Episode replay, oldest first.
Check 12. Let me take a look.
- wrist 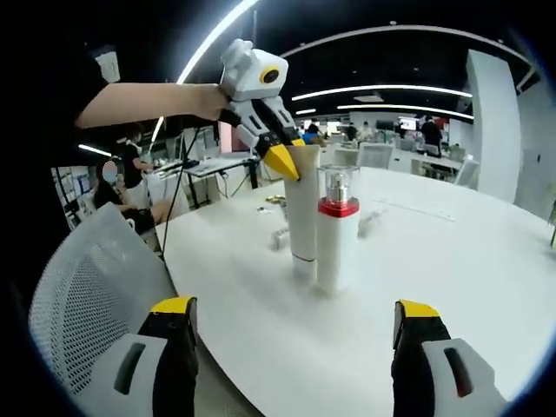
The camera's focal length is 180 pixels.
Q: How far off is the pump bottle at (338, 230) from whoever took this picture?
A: approximately 18.3 cm
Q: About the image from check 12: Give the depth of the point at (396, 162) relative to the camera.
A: approximately 195.5 cm
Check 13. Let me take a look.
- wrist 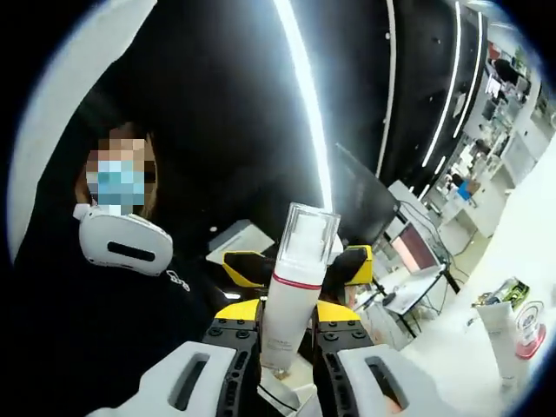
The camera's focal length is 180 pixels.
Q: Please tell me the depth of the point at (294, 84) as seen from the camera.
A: approximately 170.6 cm
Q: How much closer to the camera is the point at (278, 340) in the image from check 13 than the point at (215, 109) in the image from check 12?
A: 12.2 cm
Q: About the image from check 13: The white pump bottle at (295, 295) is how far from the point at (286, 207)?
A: approximately 315.5 cm
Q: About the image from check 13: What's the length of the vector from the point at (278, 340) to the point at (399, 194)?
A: approximately 506.7 cm
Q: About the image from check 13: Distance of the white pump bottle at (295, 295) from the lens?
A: approximately 9.3 cm
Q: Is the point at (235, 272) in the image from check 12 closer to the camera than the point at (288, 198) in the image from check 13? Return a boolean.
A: true
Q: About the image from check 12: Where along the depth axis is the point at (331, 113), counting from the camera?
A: approximately 498.4 cm
